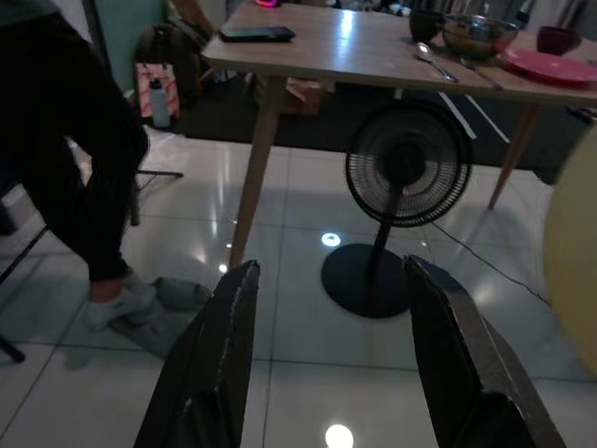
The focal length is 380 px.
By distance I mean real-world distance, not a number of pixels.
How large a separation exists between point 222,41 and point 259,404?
783mm

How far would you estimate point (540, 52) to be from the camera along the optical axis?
0.94m

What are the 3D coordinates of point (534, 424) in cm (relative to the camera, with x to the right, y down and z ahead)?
(3.6, 3.1, 6.1)

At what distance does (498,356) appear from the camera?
69 millimetres

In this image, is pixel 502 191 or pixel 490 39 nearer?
pixel 490 39

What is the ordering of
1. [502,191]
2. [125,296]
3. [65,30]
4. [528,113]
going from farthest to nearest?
1. [502,191]
2. [528,113]
3. [125,296]
4. [65,30]

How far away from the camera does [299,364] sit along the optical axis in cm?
95.5

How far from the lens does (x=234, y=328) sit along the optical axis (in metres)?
0.08

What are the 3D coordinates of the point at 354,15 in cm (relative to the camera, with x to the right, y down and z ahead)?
(14.4, -62.0, 113.5)

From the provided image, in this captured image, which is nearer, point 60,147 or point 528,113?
point 60,147

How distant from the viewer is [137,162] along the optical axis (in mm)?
855

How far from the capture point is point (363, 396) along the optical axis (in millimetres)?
900

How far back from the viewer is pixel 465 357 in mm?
71

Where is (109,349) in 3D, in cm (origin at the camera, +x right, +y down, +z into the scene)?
(-47.1, 30.0, 92.3)

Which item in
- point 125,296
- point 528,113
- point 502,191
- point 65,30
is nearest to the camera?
point 65,30

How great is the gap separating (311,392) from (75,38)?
89.5 cm

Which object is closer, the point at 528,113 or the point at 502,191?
the point at 528,113

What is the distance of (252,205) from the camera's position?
3.071 feet

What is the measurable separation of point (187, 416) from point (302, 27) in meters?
1.01

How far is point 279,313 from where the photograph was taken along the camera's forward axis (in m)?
1.08

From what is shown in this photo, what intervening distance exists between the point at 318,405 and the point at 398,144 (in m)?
0.64

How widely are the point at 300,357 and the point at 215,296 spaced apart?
940 millimetres
